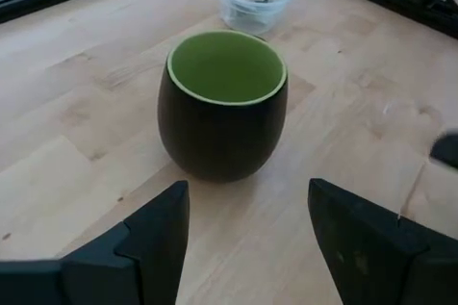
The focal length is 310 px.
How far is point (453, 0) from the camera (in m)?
0.508
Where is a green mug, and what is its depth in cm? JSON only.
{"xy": [222, 59], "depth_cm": 25.5}
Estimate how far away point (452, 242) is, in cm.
6.2
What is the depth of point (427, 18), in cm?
50.4
